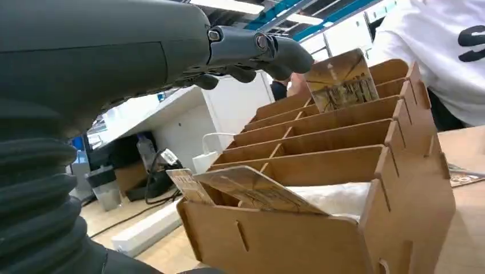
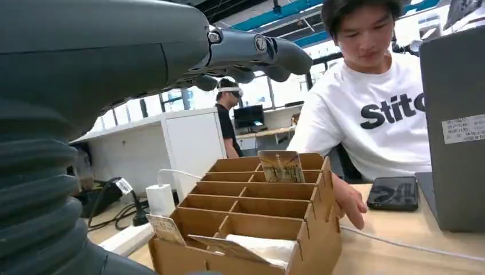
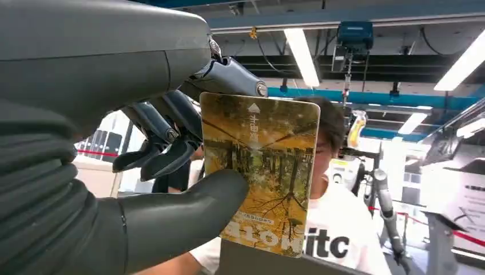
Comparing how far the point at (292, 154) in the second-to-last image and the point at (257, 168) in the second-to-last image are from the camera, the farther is the point at (257, 168) in the second-to-last image.
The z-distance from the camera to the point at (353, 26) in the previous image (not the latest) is 0.581 m.
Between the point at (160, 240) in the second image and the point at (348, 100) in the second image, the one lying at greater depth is the point at (348, 100) in the second image.
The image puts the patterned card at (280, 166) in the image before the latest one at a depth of 0.303 m.
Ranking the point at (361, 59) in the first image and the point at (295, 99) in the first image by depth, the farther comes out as the point at (295, 99) in the first image.
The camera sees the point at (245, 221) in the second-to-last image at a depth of 0.283 m.
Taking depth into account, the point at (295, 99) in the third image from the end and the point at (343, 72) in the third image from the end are 0.092 m apart.
